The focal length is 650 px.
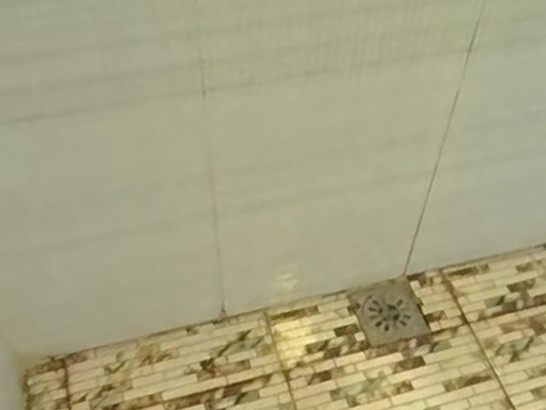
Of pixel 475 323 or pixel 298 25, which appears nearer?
pixel 298 25

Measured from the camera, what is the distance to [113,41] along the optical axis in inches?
23.29

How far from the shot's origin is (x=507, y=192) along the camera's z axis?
100.7cm

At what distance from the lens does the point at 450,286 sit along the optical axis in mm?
1047

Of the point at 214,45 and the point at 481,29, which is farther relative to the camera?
the point at 481,29

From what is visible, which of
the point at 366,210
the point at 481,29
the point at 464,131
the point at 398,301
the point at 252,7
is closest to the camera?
the point at 252,7

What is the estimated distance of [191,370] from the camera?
95.4 cm

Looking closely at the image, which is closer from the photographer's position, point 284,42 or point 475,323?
point 284,42

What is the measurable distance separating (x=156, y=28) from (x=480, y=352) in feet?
2.25

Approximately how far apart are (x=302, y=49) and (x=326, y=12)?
0.05 m

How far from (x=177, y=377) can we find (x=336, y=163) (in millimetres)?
394

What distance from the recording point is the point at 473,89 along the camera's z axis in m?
0.77

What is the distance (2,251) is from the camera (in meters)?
0.78

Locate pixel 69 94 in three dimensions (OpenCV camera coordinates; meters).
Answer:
(-0.195, -0.106, 0.628)

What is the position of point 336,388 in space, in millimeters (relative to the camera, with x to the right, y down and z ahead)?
(92, 266, 933)

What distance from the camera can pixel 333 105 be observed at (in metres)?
0.73

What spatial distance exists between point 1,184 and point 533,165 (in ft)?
2.47

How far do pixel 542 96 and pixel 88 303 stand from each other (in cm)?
68.0

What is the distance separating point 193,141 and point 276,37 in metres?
0.15

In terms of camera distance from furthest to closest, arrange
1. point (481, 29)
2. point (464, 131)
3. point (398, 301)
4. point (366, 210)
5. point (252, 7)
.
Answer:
point (398, 301) > point (366, 210) > point (464, 131) > point (481, 29) > point (252, 7)

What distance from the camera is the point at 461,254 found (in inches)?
42.04

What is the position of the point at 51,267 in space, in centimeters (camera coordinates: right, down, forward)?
(-28.1, 8.0, 83.0)

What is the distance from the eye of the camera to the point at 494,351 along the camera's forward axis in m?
0.97
